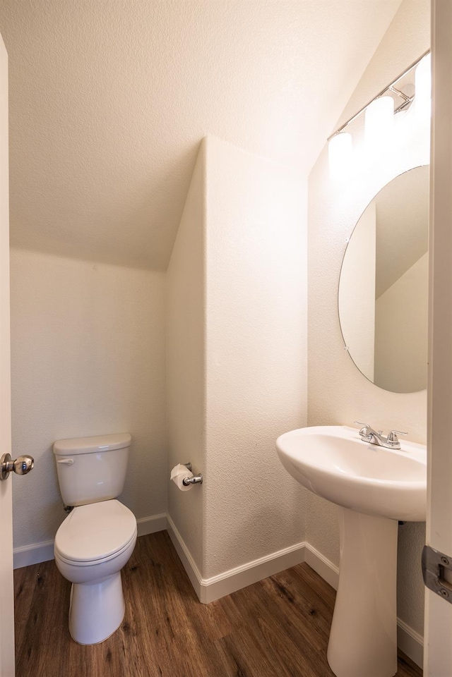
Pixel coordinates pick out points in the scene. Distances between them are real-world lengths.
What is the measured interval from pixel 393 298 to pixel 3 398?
1.38 m

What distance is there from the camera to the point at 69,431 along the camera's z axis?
69.8 inches

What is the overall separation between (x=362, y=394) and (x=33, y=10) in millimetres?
1910

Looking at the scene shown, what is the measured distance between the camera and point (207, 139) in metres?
1.38

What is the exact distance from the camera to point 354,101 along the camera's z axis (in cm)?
139

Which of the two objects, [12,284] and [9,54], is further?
[12,284]

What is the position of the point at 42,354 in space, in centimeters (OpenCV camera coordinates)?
(-108, 9, 172)

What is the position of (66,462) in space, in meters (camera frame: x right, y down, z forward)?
(-0.87, 0.68, 1.60)

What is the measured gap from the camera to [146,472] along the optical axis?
6.44ft

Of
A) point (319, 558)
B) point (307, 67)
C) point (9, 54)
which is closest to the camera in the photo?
point (9, 54)

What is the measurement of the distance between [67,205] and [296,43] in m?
1.30

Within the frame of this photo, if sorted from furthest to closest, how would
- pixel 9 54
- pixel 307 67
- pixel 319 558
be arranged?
pixel 319 558 > pixel 307 67 > pixel 9 54

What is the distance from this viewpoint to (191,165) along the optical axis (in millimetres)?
1510

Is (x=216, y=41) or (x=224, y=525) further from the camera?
(x=224, y=525)

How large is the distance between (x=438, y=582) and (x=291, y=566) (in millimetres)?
1533

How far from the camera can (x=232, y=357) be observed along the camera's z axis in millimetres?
1430

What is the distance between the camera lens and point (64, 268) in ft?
5.83

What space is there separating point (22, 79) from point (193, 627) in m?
2.35

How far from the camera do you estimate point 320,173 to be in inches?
62.1

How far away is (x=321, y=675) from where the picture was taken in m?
1.06

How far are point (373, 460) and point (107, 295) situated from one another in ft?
5.58

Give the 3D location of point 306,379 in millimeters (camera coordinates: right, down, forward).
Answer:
(454, 230, 1657)

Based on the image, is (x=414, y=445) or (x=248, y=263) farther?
(x=248, y=263)
